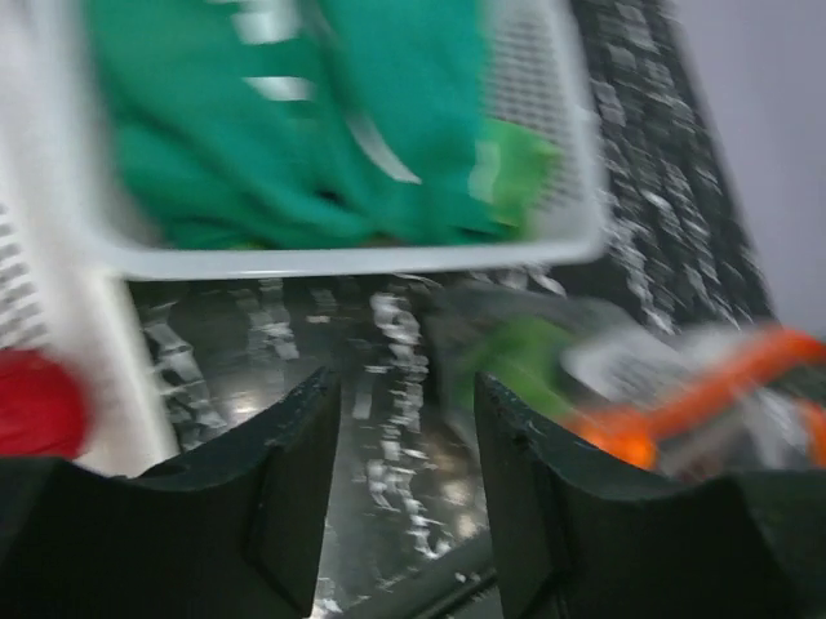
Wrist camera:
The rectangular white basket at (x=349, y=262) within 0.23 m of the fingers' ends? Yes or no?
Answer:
Yes.
